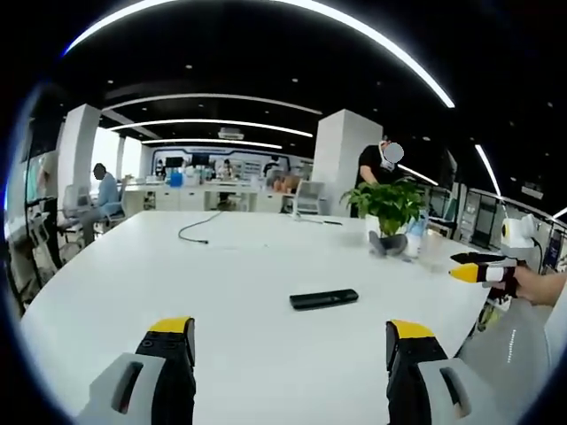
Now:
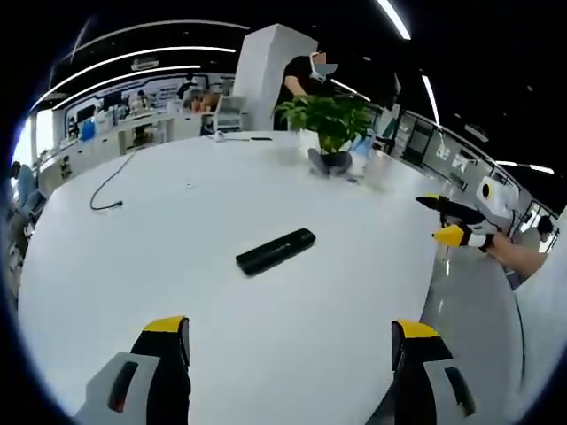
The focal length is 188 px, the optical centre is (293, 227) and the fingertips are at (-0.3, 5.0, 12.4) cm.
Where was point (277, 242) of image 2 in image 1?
[326, 293]
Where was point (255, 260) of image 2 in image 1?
[305, 302]
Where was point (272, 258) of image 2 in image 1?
[319, 303]
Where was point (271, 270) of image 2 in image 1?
[316, 312]
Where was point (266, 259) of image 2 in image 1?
[314, 303]
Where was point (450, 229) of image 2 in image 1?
[466, 266]
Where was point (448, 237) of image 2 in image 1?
[464, 274]
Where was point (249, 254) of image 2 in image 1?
[301, 296]
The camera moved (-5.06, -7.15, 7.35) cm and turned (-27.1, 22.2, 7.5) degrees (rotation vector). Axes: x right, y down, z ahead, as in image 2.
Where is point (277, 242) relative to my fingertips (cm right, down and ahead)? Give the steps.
In image 1: (326, 293)
Lens distortion: too large to triangulate
Estimated depth: about 31.9 cm
Right of the camera = (x - centre x) * depth / focal length = (277 - 293) * 31.9 / 188 = -2.7 cm
Down from the camera = (y - centre y) * depth / focal length = (242 - 227) * 31.9 / 188 = 2.5 cm
From the fingertips = (right, down, depth) - fingertips = (-2.7, 2.5, 31.9) - (-0.3, 5.0, 12.4) = (-2.4, -2.5, 19.5) cm
Is that point where the fingertips would close? no
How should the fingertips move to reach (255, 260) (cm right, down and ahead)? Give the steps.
In image 1: (305, 302)
Lens distortion: too large to triangulate
Estimated depth: about 27.9 cm
Right of the camera: about -5.8 cm
Down from the camera: about 5.0 cm
From the fingertips = (right, down, depth) - fingertips = (-5.8, 5.0, 27.9) - (-0.3, 5.0, 12.4) = (-5.5, 0.0, 15.5) cm
Is that point where the fingertips would close? no
